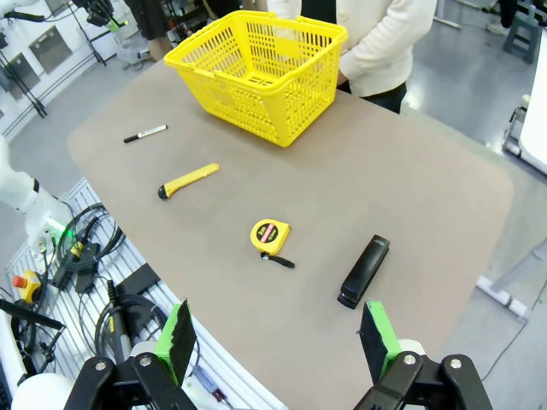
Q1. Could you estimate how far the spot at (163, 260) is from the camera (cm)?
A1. 56.8 centimetres

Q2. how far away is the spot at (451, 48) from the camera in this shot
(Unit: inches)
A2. 86.0 inches

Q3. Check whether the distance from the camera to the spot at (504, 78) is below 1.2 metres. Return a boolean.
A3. false

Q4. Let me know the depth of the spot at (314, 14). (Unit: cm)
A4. 68.2 centimetres

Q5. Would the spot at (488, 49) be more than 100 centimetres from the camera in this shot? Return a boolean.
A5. true

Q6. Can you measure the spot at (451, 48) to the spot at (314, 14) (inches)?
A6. 91.9 inches

